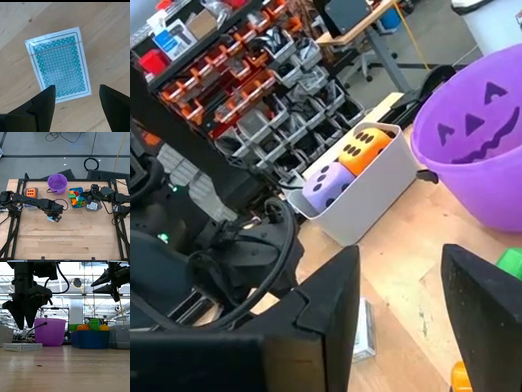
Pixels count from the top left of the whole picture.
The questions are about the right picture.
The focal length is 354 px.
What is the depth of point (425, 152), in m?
0.383
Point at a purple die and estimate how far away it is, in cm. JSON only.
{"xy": [324, 187], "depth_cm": 53.7}
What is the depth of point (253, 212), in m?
0.638
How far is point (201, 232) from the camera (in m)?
0.288
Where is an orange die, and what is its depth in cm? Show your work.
Location: (364, 147)
Edges: (346, 166), (380, 130)
Apparent size = sqrt((380 - 346)**2 + (166 - 130)**2) = 50 px
Physical size ~ 7.9 cm
Depth = focal length * physical size / apparent size = 354 * 7.9 / 50 = 55.9 cm
